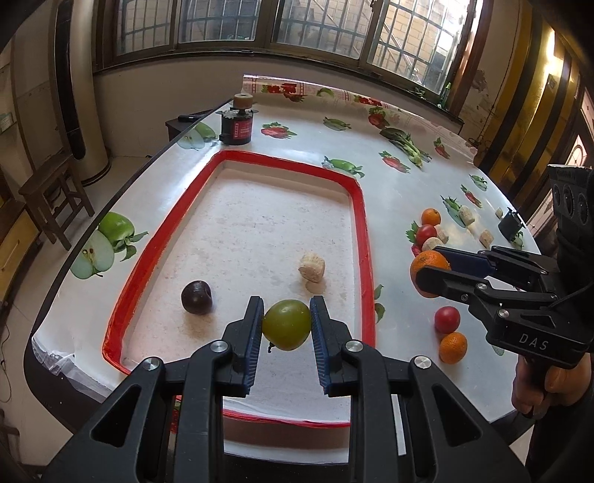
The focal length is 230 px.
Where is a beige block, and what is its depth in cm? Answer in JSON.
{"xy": [312, 267], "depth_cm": 20.8}
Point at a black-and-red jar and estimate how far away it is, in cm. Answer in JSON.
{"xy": [238, 128], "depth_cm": 35.9}
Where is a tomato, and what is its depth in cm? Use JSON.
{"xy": [447, 320], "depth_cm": 18.9}
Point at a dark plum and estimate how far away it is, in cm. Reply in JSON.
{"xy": [197, 297], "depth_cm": 17.0}
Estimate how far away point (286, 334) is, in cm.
10.9
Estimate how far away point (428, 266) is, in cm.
13.5
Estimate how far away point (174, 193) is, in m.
0.274
